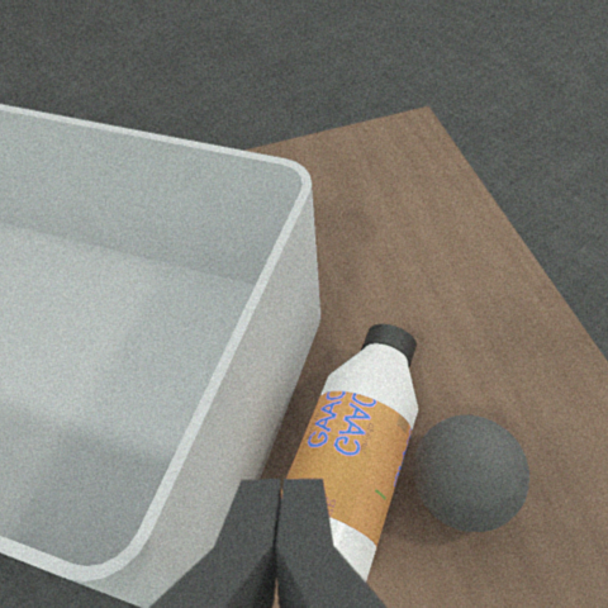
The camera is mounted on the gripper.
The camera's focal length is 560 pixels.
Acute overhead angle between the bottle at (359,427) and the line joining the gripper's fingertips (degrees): 68 degrees
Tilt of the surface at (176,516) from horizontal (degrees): 90 degrees
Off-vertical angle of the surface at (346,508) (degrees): 70 degrees
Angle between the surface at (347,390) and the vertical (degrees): 67 degrees
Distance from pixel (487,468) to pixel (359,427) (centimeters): 6.2 cm
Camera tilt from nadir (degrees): 35 degrees
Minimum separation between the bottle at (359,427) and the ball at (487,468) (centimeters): 0.5 cm
